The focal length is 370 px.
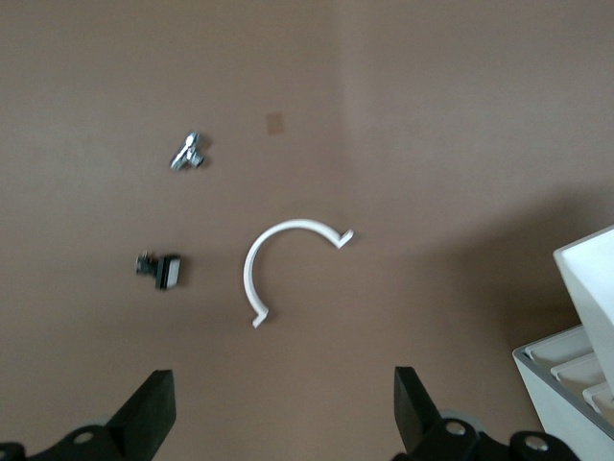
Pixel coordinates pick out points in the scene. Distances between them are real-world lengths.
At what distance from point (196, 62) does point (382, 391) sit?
0.56m

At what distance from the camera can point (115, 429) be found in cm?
11.3

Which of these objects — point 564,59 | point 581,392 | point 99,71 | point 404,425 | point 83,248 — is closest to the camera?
point 404,425

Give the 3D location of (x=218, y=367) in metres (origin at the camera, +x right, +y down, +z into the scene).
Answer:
(-0.144, 0.208, 0.581)

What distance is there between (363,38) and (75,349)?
643 mm

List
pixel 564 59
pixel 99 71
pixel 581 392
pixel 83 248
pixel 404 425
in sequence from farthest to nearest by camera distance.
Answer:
pixel 83 248 > pixel 99 71 > pixel 564 59 > pixel 581 392 > pixel 404 425

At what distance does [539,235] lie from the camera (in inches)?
20.93

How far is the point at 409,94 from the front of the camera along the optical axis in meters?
0.52

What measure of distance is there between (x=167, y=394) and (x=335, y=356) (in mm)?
453

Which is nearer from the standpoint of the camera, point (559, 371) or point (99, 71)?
point (559, 371)

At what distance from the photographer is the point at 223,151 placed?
53.9 cm

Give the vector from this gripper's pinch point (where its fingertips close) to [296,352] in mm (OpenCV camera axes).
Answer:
(-10, 120, 407)

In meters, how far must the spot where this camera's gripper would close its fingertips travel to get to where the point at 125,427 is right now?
0.07

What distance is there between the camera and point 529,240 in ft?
1.75

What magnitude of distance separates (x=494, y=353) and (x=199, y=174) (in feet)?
1.69

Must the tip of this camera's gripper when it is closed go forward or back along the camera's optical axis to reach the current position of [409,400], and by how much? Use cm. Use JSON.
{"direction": "back", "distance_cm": 4.0}

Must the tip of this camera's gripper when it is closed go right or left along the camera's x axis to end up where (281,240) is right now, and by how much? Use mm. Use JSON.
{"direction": "left", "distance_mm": 32}

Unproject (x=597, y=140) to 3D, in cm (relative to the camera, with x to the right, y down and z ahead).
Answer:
(39.9, -13.0, 51.2)

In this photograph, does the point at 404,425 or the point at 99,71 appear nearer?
the point at 404,425

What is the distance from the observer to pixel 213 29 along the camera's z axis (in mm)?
519

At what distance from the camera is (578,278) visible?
315mm

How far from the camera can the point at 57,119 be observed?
546 mm

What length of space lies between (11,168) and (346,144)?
0.51 meters

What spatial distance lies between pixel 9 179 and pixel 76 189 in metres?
0.11

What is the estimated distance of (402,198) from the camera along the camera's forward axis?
0.54 metres

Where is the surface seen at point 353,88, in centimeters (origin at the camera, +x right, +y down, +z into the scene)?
(6.1, -20.4, 52.0)

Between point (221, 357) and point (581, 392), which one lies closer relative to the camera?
point (581, 392)
